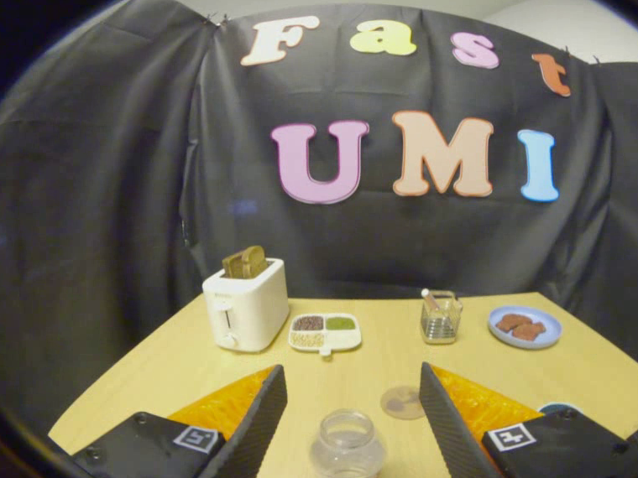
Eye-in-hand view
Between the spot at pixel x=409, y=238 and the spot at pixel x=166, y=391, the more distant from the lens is the spot at pixel x=409, y=238.
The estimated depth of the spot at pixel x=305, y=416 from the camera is 0.330 m.
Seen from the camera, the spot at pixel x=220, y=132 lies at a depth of 0.801 m.
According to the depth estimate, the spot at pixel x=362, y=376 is 0.414 m from the camera.
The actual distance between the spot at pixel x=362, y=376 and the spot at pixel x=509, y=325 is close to 0.387 m.
